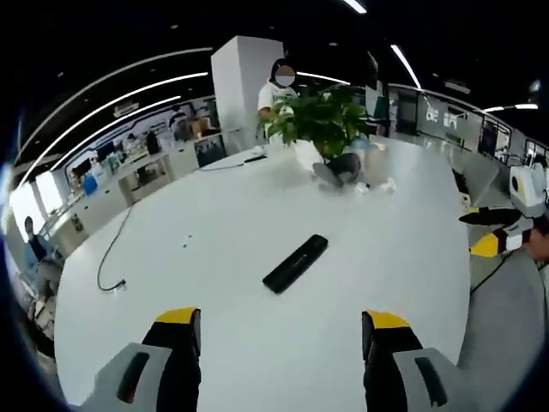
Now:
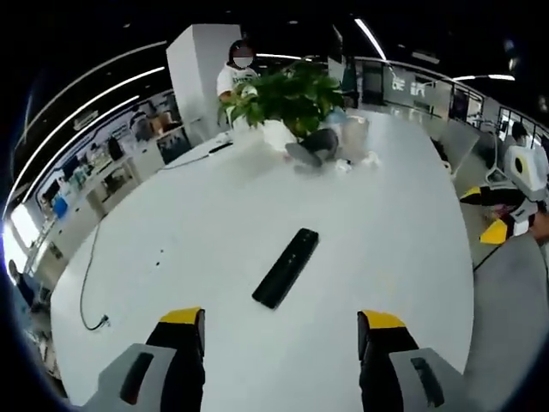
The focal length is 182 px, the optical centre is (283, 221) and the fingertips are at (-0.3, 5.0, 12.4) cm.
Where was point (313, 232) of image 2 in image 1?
[324, 238]
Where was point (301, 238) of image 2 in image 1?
[313, 242]
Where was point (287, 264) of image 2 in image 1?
[297, 261]
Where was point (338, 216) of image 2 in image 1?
[349, 230]
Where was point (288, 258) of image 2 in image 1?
[299, 256]
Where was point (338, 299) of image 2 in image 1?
[340, 296]
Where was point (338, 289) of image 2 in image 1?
[338, 287]
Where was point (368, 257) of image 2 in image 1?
[369, 266]
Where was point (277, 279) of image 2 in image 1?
[286, 272]
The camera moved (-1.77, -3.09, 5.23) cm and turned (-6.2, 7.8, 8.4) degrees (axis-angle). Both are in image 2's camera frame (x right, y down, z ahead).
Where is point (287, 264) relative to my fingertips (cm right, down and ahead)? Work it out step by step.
Same point in image 1: (297, 261)
Lens distortion: small
With the camera's turn undone = (297, 261) rotated by (6.2, -7.8, -8.4) degrees = (276, 240)
Parallax in y = 240 - 264 = -24 px
Pixels from centre = 240 - 221 = 19 px
Depth = (focal length · move down - pixels from centre · move ahead) / parallax = (182 · (-3.09) - 19 · 5.23) / (-24) = (-562.38 - 99.37) / (-24) = -661.75 / (-24) = 27.6 cm
Right of the camera ≈ 0.6 cm
Down from the camera ≈ 6.7 cm
From the fingertips = (right, down, depth) - fingertips = (0.6, 6.7, 27.6) - (-0.3, 5.0, 12.4) = (0.9, 1.7, 15.2) cm
Is that point where the fingertips would close? no
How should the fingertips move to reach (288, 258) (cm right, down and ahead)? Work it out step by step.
Same point in image 1: (299, 256)
Lens distortion: small
With the camera's turn undone = (299, 256) rotated by (6.2, -7.8, -8.4) degrees = (278, 235)
Parallax in y = 235 - 258 = -23 px
Pixels from centre = 235 - 221 = 14 px
Depth = (focal length · move down - pixels from centre · move ahead) / parallax = (182 · (-3.09) - 14 · 5.23) / (-23) = (-562.38 - 73.22) / (-23) = -635.6 / (-23) = 27.6 cm
Right of the camera = (x - centre x) · depth / focal length = (288 - 283) · 27.6 / 182 = 0.8 cm
Down from the camera = (y - centre y) · depth / focal length = (258 - 221) · 27.6 / 182 = 5.6 cm
From the fingertips = (right, down, depth) - fingertips = (0.8, 5.6, 27.6) - (-0.3, 5.0, 12.4) = (1.1, 0.6, 15.2) cm
Is that point where the fingertips would close? no
